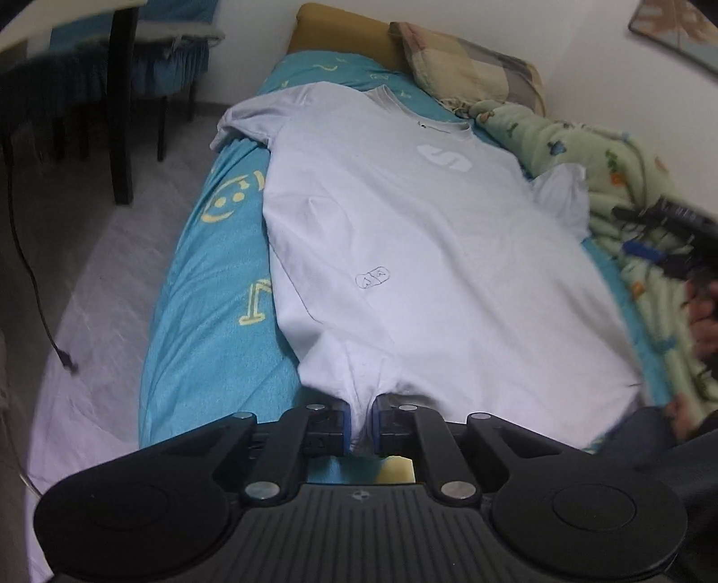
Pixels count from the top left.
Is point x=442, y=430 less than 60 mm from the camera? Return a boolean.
false
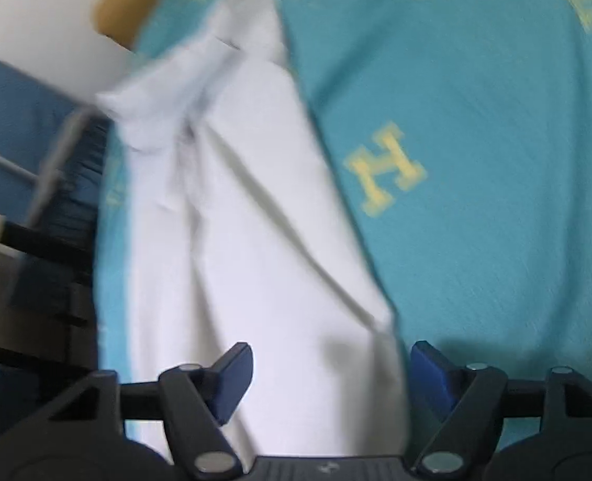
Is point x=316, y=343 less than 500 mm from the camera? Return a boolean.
true
